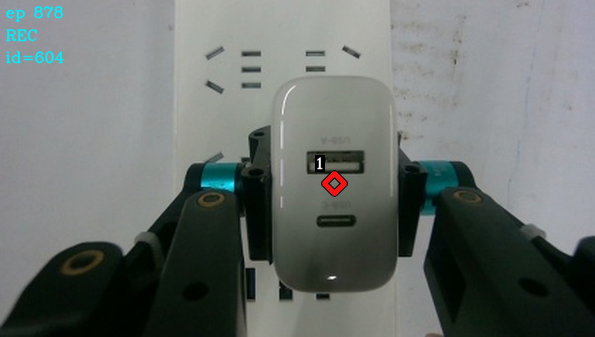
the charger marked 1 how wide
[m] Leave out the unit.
0.036
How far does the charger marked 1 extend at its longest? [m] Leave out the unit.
0.063
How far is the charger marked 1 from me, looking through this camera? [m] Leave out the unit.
0.087
